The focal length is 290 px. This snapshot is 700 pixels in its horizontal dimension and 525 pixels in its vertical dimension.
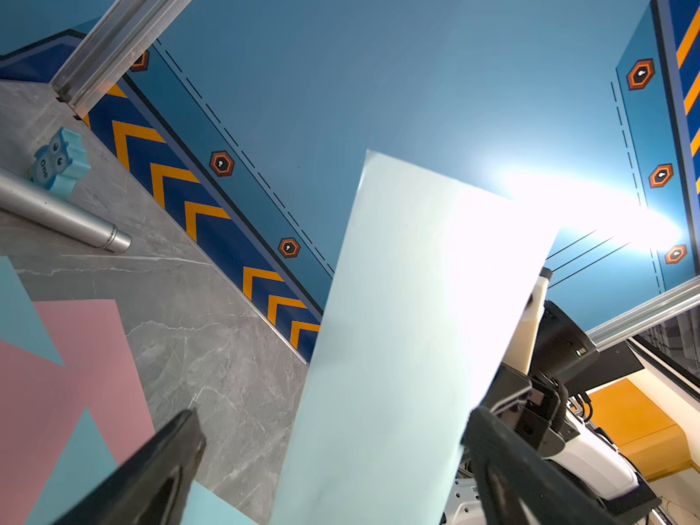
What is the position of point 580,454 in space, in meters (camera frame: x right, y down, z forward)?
(0.289, 0.225, 0.387)

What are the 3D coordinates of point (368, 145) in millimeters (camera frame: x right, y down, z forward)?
(32, -200, 534)

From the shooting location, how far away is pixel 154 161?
0.519 metres

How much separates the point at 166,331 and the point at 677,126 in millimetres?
902

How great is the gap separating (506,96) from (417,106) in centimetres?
15.3

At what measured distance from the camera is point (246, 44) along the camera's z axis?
0.458 m

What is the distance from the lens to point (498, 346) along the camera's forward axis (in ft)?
0.323

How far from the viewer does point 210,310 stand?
462mm

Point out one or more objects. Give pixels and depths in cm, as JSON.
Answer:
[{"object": "metal cylinder", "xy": [16, 196], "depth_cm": 26.7}, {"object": "small blue owl block", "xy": [60, 161], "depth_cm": 29.7}]

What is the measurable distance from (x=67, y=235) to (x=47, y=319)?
0.100 m

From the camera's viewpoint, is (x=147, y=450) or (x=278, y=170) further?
(x=278, y=170)

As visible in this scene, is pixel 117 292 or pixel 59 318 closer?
pixel 59 318

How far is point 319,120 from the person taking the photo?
1.680ft

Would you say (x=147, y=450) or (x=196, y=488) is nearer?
(x=147, y=450)

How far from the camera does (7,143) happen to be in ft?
1.014

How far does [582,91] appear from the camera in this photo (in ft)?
1.708

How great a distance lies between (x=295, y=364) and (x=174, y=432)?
1.797ft

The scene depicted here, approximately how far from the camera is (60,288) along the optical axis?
0.939 feet
